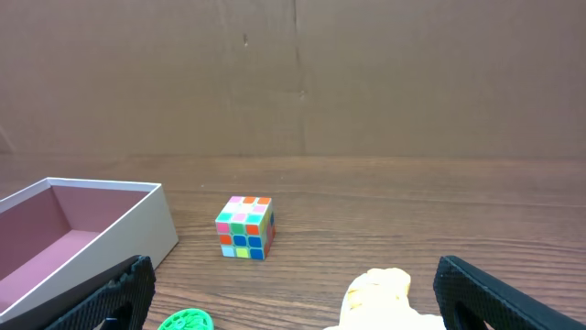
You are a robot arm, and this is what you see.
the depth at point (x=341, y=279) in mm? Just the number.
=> 330
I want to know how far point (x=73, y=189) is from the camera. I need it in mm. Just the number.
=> 412
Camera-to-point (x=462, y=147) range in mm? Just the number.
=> 570
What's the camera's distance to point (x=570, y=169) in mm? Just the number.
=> 507
